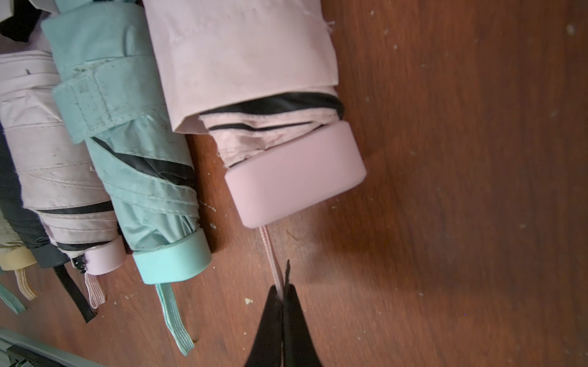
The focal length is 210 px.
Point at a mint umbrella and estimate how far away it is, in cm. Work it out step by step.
Pixel: (109, 94)
Edge pixels: (103, 183), (190, 155)
Apparent size = √((190 - 103)² + (183 - 155)²) = 91 px
Actual size ≈ 5.2 cm
Depth = focal length × actual size / apparent size = 210 × 5.2 / 91 = 12.0 cm
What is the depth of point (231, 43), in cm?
7.0
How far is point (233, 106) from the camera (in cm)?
7.3
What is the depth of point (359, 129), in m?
0.097
